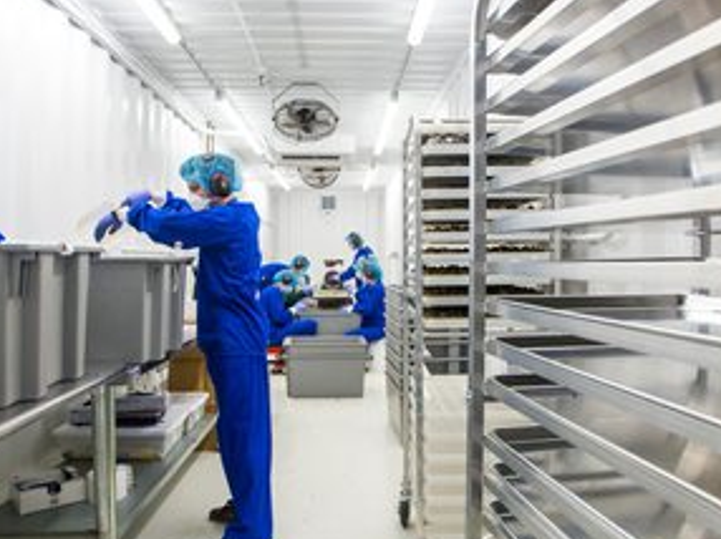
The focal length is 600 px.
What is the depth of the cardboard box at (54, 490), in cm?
228.7
